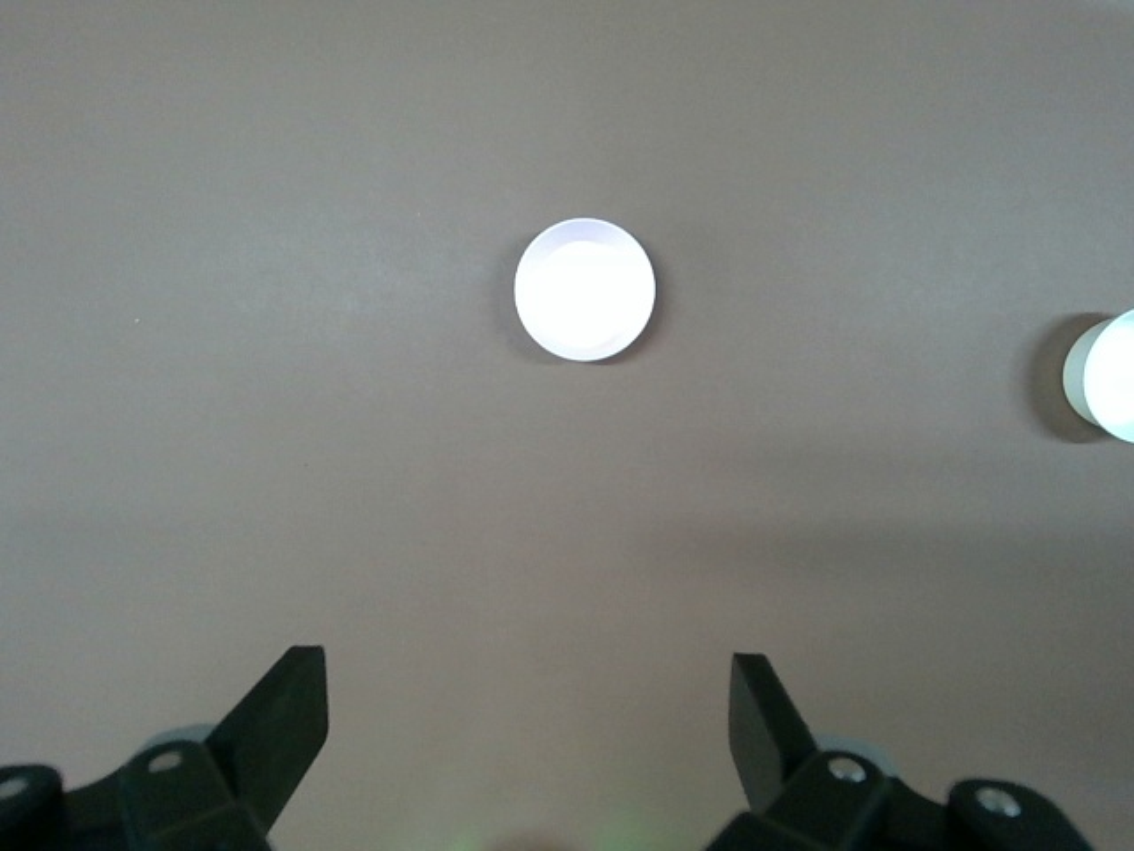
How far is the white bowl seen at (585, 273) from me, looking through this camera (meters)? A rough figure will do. 0.62 m.
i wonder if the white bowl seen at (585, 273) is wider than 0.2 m No.
